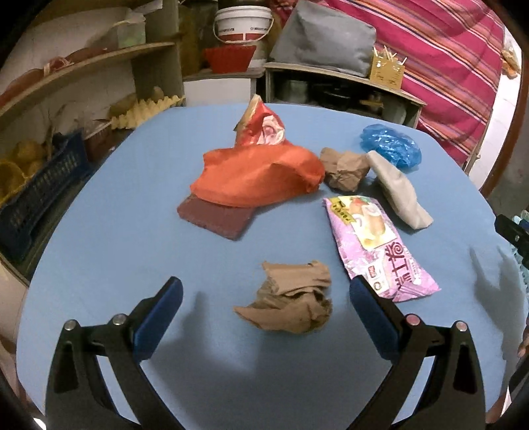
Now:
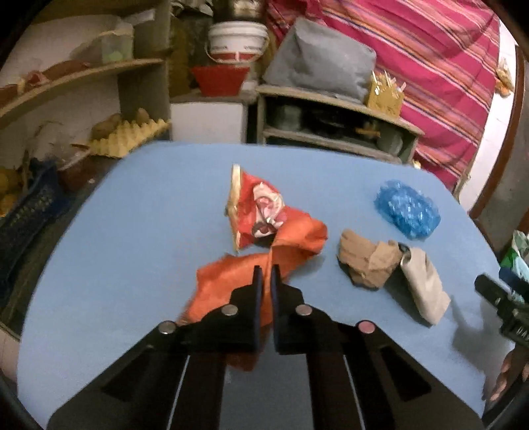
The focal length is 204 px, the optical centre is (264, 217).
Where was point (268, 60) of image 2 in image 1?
[273, 39]
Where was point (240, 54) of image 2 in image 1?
[247, 34]
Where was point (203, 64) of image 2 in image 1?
[212, 46]
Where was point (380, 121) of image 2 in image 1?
[382, 92]
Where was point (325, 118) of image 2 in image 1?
[330, 90]
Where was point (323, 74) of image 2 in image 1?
[326, 50]
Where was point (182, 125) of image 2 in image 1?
[195, 99]
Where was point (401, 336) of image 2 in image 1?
hidden
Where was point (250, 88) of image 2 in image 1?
[257, 65]
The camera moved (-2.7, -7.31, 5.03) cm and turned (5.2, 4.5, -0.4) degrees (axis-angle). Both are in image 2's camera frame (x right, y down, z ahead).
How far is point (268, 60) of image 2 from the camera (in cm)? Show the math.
In image 1: (273, 39)
Lens distortion: too large to triangulate
Estimated depth ~ 80.9 cm
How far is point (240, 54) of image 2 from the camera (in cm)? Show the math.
In image 1: (247, 34)
Lens distortion: too large to triangulate
Estimated depth ~ 71.8 cm
